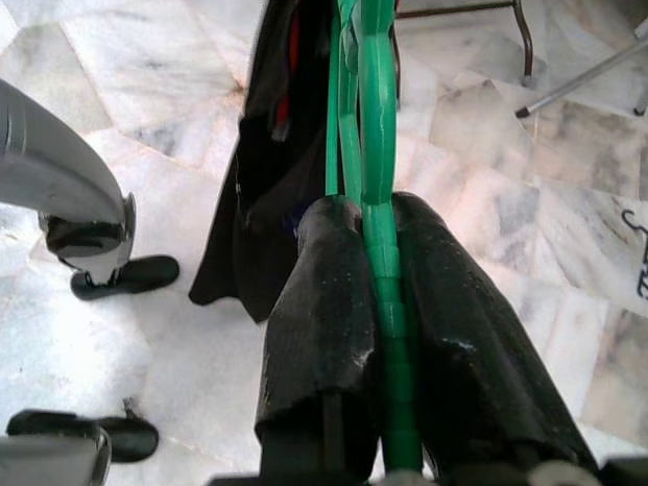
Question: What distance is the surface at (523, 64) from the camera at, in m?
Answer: 1.247 m

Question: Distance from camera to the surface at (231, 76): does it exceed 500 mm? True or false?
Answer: true

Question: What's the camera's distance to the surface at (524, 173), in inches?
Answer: 42.8 in

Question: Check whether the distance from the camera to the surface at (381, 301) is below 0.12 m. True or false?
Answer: true

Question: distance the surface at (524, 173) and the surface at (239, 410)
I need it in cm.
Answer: 89.3 cm

